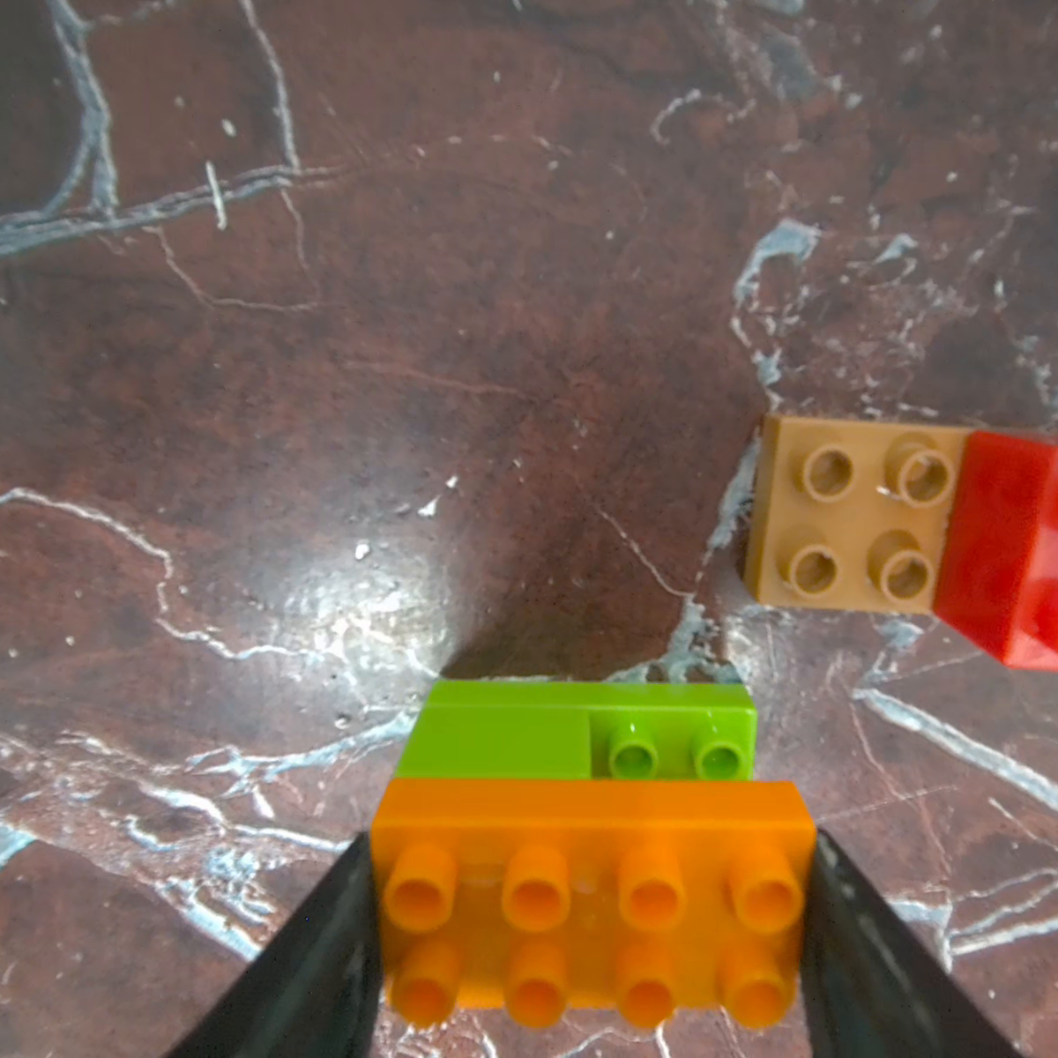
Prompt: What's the minimum gripper opening that fits around the orange brick at pixel <587, 902>? No need to be exact.
Response: 3 centimeters

Prompt: what depth is the lime brick at pixel <498, 747> at
No need to be exact.
Response: 10 centimeters

Prompt: What would the orange brick at pixel <587, 902> measure tip to tip? No need to be exact.
Response: 6 centimeters

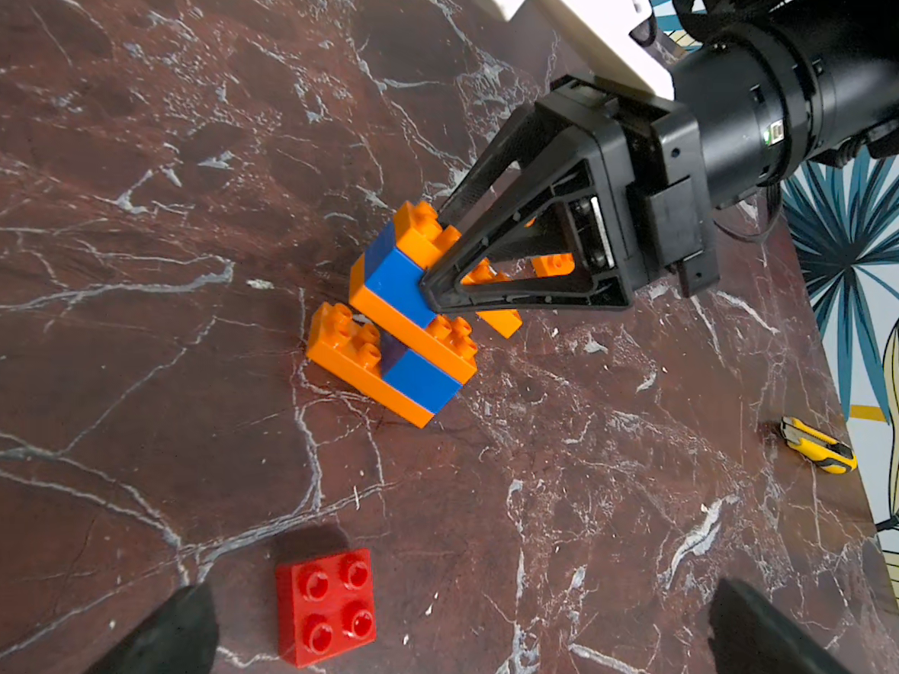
Prompt: What's the minimum gripper opening that fits around the red brick? No need to be exact.
Response: 3 centimeters

Prompt: what depth is the red brick at
No need to be exact.
Response: 19 centimeters

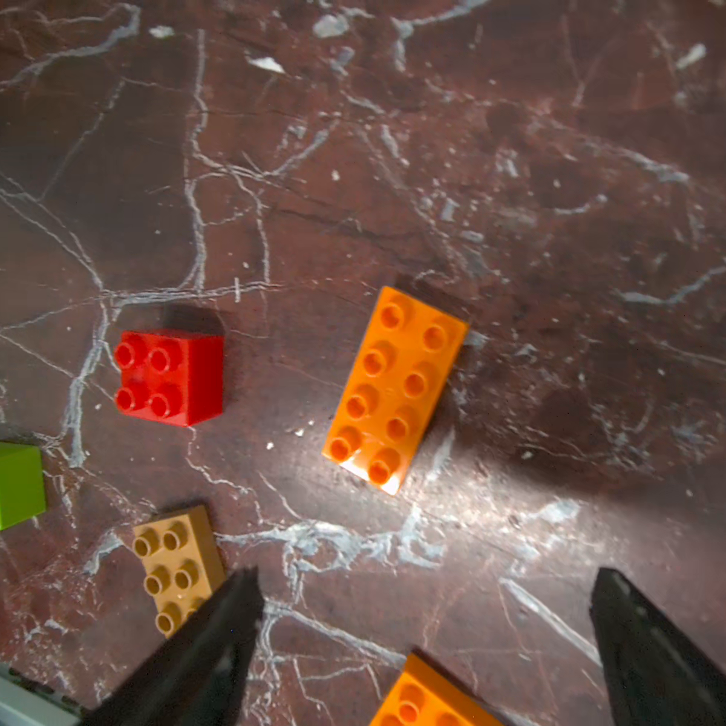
Prompt: What's the minimum gripper opening that fits around the long orange brick at pixel <394, 390>? No need to be exact.
Response: 3 centimeters

Prompt: what depth is the red brick at pixel <168, 378> at
No need to be exact.
Response: 16 centimeters

